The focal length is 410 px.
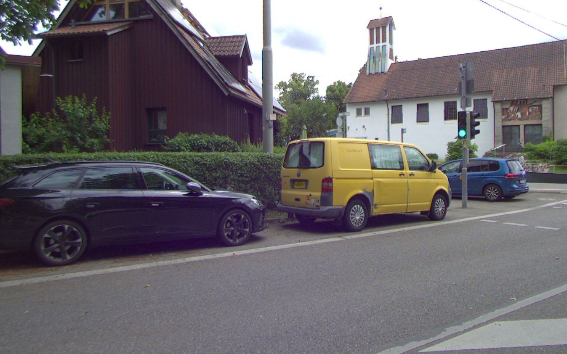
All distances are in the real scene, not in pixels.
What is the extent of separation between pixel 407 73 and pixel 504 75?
467 inches

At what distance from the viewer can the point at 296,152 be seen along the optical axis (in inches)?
386

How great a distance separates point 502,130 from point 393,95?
1314 cm

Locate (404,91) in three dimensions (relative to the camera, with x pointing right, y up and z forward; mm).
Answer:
(15078, 10265, 50776)

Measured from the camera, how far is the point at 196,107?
51.8 feet

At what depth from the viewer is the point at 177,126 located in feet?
52.4

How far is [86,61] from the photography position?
15166mm

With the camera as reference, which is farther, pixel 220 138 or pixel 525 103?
pixel 525 103

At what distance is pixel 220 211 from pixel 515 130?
4480 cm

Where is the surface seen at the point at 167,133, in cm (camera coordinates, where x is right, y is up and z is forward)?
(-447, 163, 1610)

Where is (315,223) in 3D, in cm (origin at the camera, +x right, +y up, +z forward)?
(74, -102, 954)

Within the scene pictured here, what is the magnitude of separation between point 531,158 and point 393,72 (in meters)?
24.9

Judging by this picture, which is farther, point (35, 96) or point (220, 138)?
point (35, 96)

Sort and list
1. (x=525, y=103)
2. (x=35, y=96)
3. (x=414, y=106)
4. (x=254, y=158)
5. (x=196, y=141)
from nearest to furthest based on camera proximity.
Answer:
1. (x=254, y=158)
2. (x=196, y=141)
3. (x=35, y=96)
4. (x=525, y=103)
5. (x=414, y=106)

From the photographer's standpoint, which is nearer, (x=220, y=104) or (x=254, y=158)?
(x=254, y=158)

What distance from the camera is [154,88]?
16.1 m

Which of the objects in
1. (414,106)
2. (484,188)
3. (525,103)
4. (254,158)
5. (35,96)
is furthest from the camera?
(414,106)

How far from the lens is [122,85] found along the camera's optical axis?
1598 cm

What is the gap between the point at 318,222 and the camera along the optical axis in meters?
9.63

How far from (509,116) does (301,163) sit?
4125cm

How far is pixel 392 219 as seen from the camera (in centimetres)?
1020

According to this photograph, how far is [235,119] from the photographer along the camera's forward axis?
1686 centimetres

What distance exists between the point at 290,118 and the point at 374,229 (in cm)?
1326
